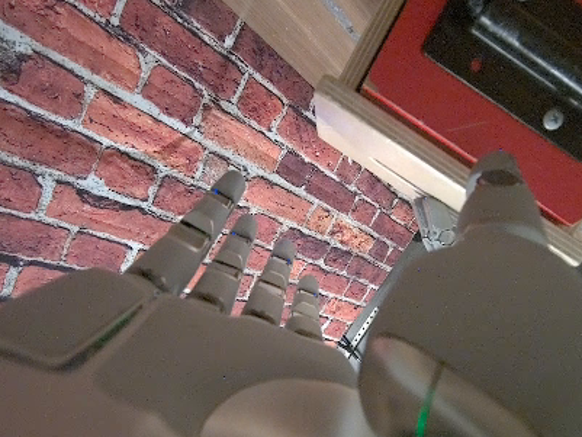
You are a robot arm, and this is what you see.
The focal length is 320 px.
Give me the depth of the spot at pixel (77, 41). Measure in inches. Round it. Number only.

18

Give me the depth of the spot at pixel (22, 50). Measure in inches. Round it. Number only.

17

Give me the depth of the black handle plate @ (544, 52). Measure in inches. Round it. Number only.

5

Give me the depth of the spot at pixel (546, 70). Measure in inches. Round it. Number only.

5

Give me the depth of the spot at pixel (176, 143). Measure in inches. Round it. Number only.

22

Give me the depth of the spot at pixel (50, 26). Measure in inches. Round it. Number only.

17

